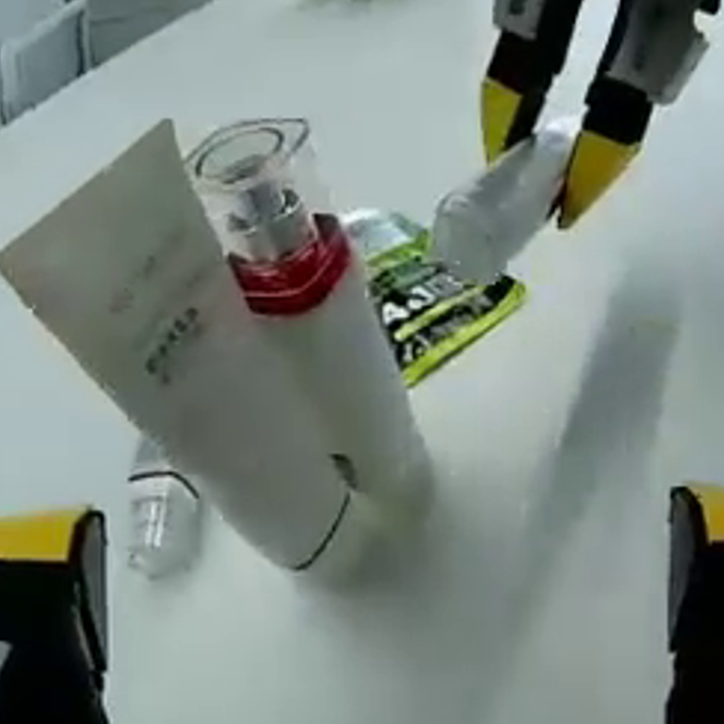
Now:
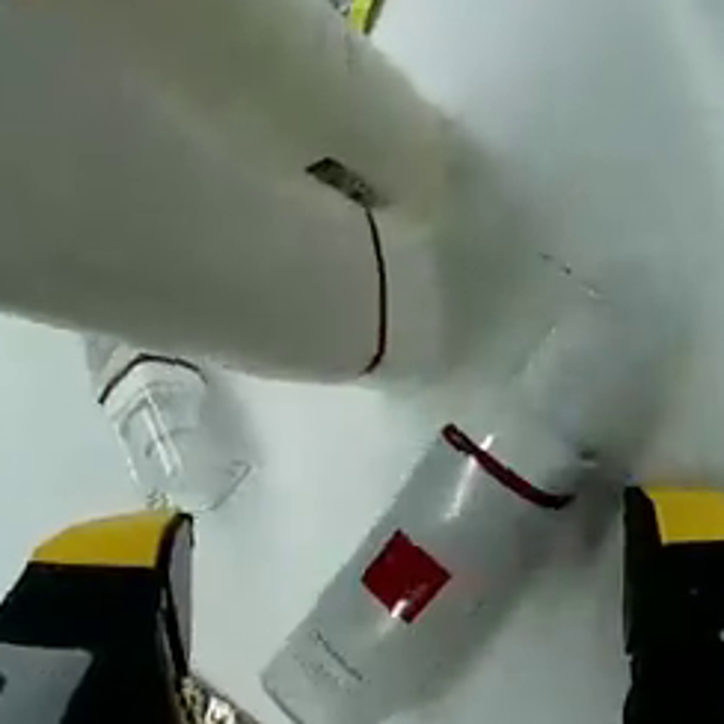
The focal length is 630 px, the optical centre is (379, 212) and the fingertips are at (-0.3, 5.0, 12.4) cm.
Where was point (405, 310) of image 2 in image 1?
[337, 548]
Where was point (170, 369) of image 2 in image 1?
[183, 488]
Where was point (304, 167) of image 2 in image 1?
[330, 453]
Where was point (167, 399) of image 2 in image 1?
[172, 504]
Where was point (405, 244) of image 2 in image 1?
[358, 518]
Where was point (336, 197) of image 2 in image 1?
[337, 475]
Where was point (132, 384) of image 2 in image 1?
[157, 484]
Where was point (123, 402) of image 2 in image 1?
[145, 489]
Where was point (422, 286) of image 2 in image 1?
[354, 542]
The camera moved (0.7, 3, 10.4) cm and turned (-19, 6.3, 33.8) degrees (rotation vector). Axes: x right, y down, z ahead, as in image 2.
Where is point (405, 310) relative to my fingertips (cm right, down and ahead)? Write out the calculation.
Same point in image 1: (337, 548)
Lens distortion: too large to triangulate
Estimated depth ≈ 14.0 cm
Right of the camera = (x - centre x) * depth / focal length = (405 - 379) * 14.0 / 630 = 0.6 cm
Down from the camera = (y - centre y) * depth / focal length = (310 - 212) * 14.0 / 630 = 2.2 cm
Offset = (right, down, depth) - fingertips = (0.6, 2.2, 14.0) - (-0.3, 5.0, 12.4) = (0.9, -2.8, 1.6) cm
If I closed now, would that point be between the fingertips? no
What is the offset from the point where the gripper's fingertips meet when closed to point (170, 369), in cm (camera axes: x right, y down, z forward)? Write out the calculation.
Same point in image 1: (183, 488)
Lens distortion: too large to triangulate
Estimated depth ≈ 18.0 cm
Right of the camera ≈ -6.4 cm
Down from the camera ≈ 4.8 cm
Offset = (right, down, depth) - fingertips = (-6.4, 4.8, 18.0) - (-0.3, 5.0, 12.4) = (-6.1, -0.2, 5.6) cm
If I closed now, would that point be between the fingertips? no
